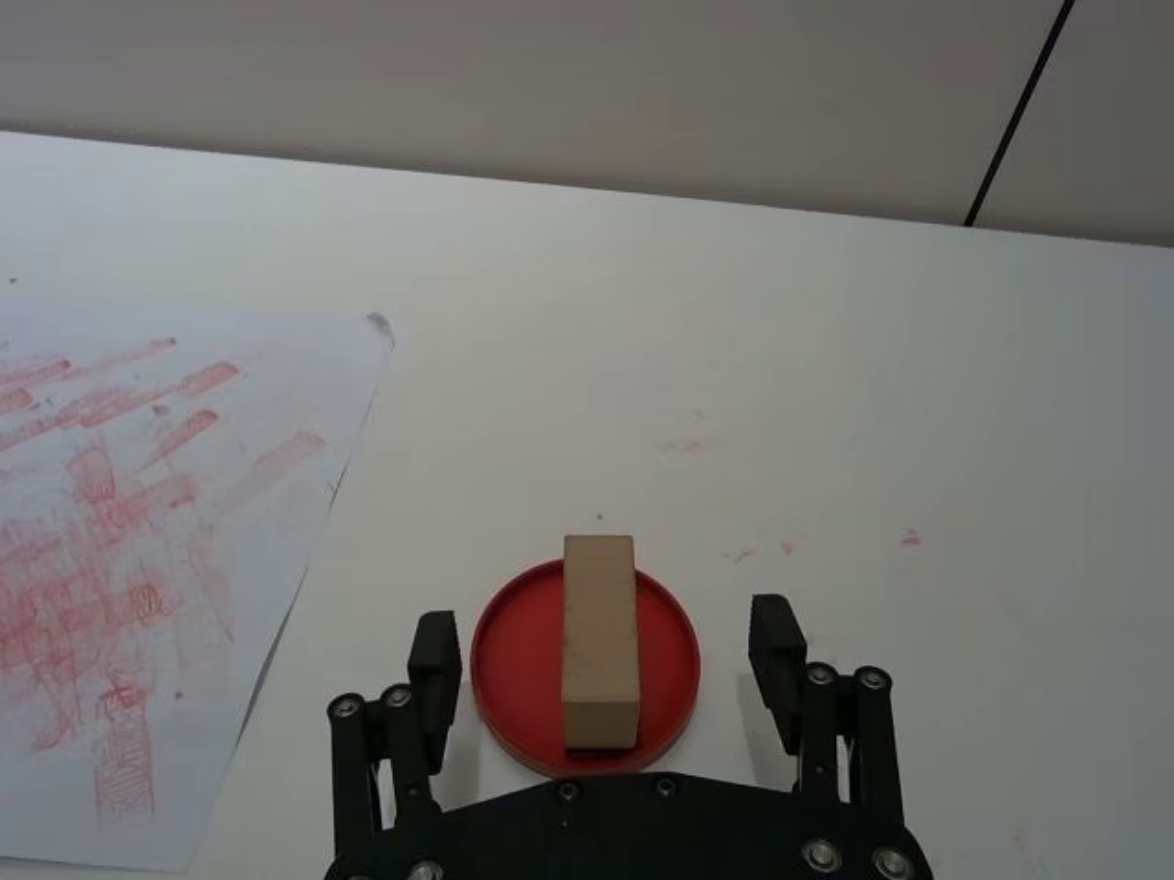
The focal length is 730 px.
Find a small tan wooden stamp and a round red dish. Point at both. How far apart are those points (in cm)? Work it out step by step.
Small tan wooden stamp: pixel (597, 640), depth: about 17.9 cm
Round red dish: pixel (672, 638), depth: about 21.2 cm
Gap in the image plane: about 2.4 cm
Depth gap = 21.2 - 17.9 = 3.3 cm
Distance = sqrt(gap in the image plane^2 + depth gap^2) = sqrt(2.4^2 + 3.3^2) = 4.1 cm
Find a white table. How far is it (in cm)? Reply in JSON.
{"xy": [881, 369], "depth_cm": 30.6}
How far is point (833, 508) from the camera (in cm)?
25.5
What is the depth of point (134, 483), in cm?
25.0
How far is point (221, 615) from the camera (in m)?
0.217
